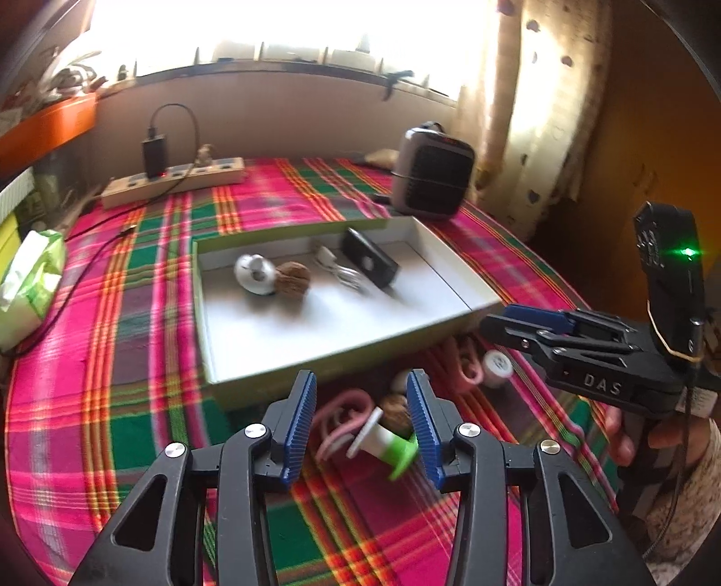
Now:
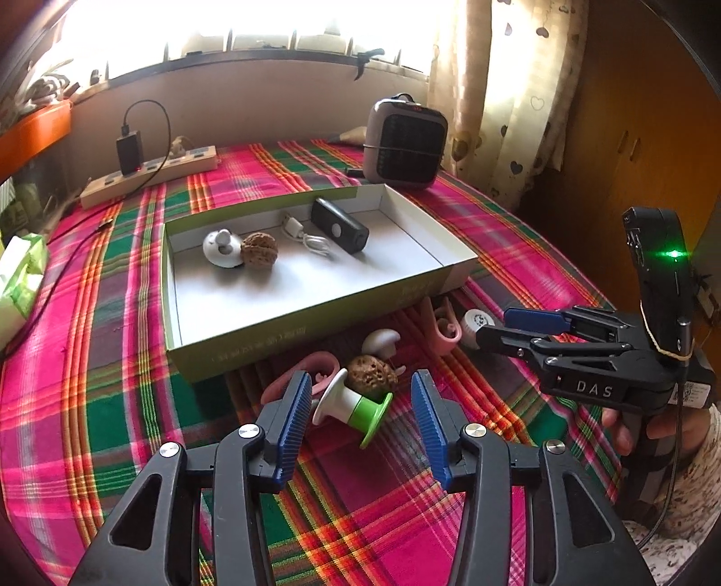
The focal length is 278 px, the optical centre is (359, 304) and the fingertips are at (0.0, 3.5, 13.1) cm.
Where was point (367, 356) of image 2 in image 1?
[398, 396]
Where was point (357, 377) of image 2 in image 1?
[389, 415]
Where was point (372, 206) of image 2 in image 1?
[399, 237]
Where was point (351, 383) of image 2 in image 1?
[384, 421]
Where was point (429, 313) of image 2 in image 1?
[453, 354]
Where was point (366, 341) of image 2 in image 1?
[396, 379]
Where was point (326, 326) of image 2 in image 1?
[360, 364]
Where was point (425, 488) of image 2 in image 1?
[442, 515]
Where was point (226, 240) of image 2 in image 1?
[259, 265]
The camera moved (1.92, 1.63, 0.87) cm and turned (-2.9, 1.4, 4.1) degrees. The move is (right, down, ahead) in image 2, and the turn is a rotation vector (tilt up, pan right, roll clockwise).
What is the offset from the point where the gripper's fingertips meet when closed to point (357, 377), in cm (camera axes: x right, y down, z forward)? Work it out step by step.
In image 1: (389, 415)
Lens distortion: too large to triangulate
Estimated depth ≈ 14.6 cm
Right of the camera ≈ -0.1 cm
Down from the camera ≈ 4.0 cm
Offset = (right, down, depth) - fingertips = (-0.1, 4.0, 14.6) - (0.0, 3.5, 13.1) = (-0.1, 0.5, 1.5) cm
Between the fingers? maybe
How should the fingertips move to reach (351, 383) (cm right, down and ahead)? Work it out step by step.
In image 1: (384, 421)
Lens distortion: too large to triangulate
Estimated depth ≈ 14.5 cm
Right of the camera ≈ -0.4 cm
Down from the camera ≈ 4.3 cm
Offset = (right, down, depth) - fingertips = (-0.4, 4.3, 14.5) - (0.0, 3.5, 13.1) = (-0.4, 0.8, 1.4) cm
Between the fingers? maybe
